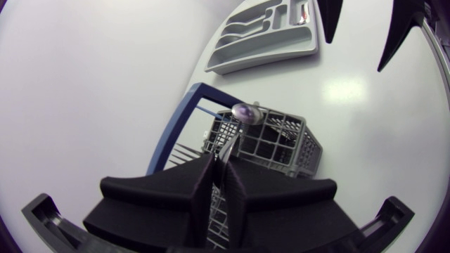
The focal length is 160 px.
For my lab report, what is the width of the spoon? No need to be exact.
Answer:
1 inch
How much distance separates the camera from the blue handle? No need to be exact.
Answer:
5 inches
